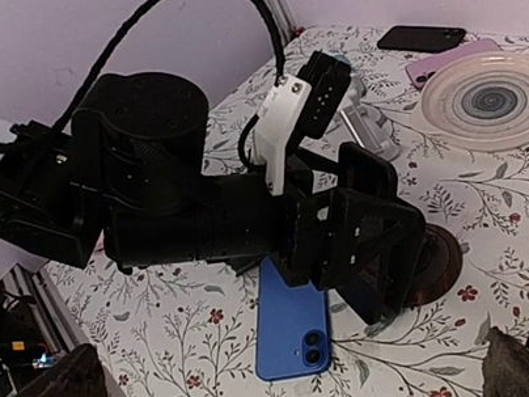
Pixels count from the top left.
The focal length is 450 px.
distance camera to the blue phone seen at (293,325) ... 0.394 m.
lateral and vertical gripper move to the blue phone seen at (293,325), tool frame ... Right: 0.005 m, down: 0.235 m.
